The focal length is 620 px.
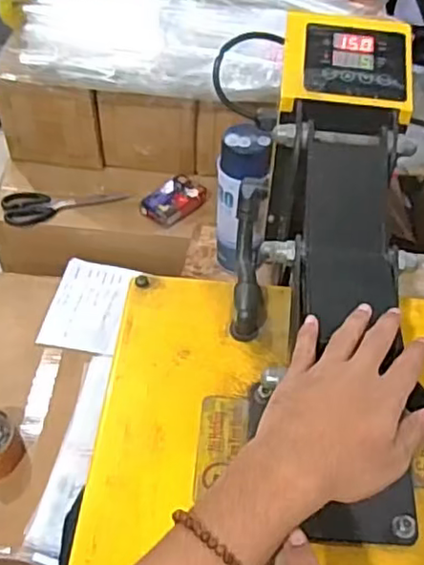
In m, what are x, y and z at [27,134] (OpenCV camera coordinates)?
(-0.278, -0.220, 1.007)

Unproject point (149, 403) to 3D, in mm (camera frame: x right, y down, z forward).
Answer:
(-53, 104, 528)

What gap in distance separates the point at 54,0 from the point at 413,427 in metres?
0.841

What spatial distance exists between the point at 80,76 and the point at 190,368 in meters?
0.529

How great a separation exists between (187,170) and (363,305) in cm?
62.9

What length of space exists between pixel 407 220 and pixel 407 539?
1.143 metres

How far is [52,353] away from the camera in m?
0.883

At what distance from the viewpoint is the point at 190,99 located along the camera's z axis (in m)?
0.968

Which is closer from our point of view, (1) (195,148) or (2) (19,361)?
(2) (19,361)

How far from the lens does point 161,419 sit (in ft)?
1.700

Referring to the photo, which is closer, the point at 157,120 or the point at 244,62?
the point at 244,62

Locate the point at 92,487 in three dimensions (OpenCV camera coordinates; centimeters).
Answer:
(-9.2, 15.9, 47.5)

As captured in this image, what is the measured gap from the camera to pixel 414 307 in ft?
1.992

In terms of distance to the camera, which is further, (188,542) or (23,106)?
(23,106)

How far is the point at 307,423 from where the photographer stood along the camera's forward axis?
35.4 centimetres

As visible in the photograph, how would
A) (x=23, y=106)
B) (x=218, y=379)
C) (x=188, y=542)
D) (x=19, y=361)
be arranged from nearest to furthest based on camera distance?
(x=188, y=542), (x=218, y=379), (x=19, y=361), (x=23, y=106)

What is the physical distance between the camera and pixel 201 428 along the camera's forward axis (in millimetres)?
515

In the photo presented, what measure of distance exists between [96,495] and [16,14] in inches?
31.36

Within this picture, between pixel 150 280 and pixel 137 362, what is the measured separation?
9.8 centimetres

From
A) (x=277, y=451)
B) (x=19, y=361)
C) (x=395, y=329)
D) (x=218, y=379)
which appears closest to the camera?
(x=277, y=451)

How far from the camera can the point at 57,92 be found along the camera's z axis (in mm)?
963

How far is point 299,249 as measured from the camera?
52.9cm

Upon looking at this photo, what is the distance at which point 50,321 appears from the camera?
0.923 m
